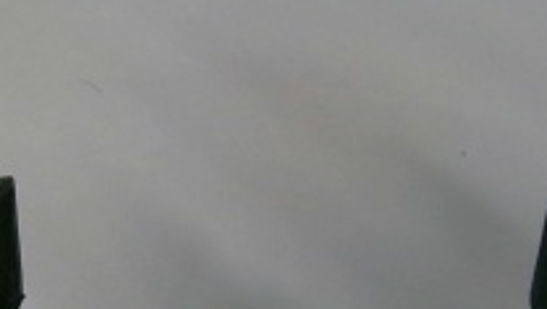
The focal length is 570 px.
How far does the camera sit from point column 372, row 61? Reply in plain English.
Seen from the camera, point column 372, row 61 lies at a depth of 0.192 meters.
Tell me the distance from the viewpoint to point column 32, row 286. Reply in plain English.
The distance from the camera to point column 32, row 286 comes out to 0.156 meters.
Depth of point column 485, row 202 from the viewer? Reply in plain English.
The z-distance from the camera to point column 485, row 202 is 0.167 meters.
Compare the depth of point column 166, row 271 and point column 464, row 30. Which is farther? Reply in plain English.
Between point column 166, row 271 and point column 464, row 30, the more distant from the lens is point column 464, row 30.
need distance point column 372, row 61 to point column 283, row 163
Reply in plain English.
A string stretched from point column 372, row 61 to point column 283, row 163 would measure 0.048 meters.
How far is point column 485, row 202 away from point column 32, row 286? Reply in plain English.
The 3D distance between point column 485, row 202 and point column 32, row 286 comes to 0.131 meters.
